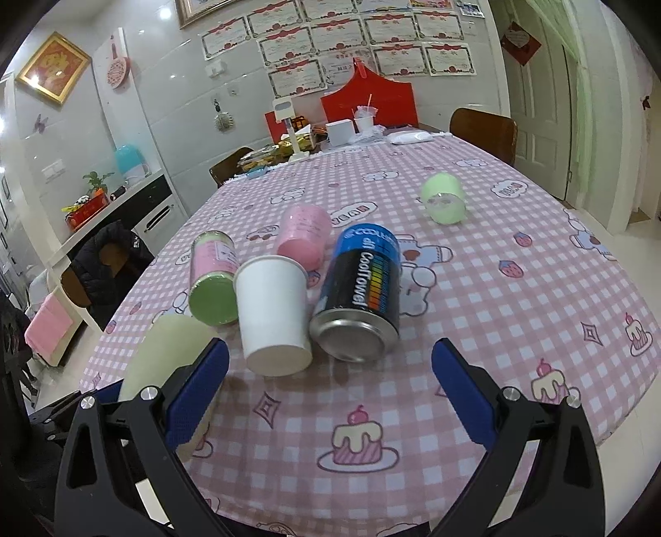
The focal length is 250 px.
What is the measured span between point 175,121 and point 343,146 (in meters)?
1.121

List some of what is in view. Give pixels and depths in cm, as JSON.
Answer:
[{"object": "can", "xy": [360, 298], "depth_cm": 16.8}, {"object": "white cup", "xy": [273, 314], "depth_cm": 18.9}]

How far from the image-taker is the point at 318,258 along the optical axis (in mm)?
296

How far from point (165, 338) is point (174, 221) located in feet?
5.175

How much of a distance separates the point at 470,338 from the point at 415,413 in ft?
0.262

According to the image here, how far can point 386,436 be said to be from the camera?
0.478ft

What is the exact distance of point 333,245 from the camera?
343 millimetres

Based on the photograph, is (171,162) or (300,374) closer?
(300,374)

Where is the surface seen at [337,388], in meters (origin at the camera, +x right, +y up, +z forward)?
(0.006, -0.094, 0.186)

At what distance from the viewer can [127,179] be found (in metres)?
1.156

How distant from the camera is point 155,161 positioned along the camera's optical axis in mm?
1267

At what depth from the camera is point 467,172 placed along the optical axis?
0.442 metres

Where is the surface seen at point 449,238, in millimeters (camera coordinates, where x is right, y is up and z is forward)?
(151, 38, 296)

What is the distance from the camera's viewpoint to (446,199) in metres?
0.295

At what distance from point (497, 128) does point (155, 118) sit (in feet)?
5.822

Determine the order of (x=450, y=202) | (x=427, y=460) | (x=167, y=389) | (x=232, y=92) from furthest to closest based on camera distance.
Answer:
(x=232, y=92) → (x=450, y=202) → (x=427, y=460) → (x=167, y=389)

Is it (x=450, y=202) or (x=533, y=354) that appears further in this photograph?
(x=450, y=202)

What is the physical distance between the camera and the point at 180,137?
120.8cm
